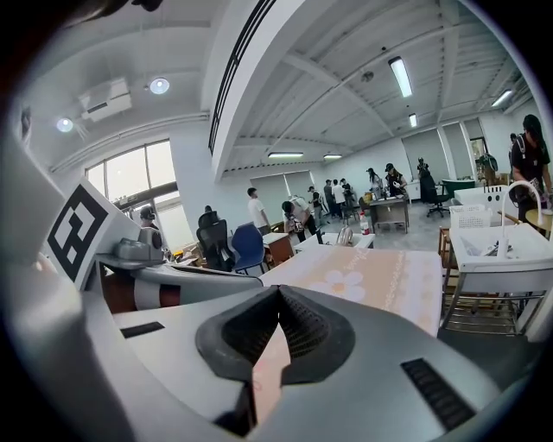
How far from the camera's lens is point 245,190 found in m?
4.423

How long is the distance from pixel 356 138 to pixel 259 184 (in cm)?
391.0

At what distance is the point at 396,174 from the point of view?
2235 millimetres

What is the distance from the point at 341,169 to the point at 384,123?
2.436m

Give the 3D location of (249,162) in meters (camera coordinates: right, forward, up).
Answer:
(-0.961, 3.982, 1.949)

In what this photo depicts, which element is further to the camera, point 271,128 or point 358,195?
point 358,195

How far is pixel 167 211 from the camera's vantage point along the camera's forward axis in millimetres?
3427

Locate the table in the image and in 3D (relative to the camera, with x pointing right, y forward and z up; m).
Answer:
[371,275], at (0.298, 0.352, -0.173)

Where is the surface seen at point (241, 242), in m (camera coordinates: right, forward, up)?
(-0.503, 1.712, -0.270)

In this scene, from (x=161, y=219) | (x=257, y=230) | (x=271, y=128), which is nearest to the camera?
(x=257, y=230)

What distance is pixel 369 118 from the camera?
2.506m

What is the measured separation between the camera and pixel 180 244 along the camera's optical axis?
3599 millimetres

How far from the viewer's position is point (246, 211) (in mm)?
4435

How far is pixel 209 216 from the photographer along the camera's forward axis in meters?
1.534

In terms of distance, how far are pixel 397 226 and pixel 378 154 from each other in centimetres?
309.2

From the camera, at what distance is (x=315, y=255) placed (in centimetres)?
62.8

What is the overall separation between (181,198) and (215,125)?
2.368 metres
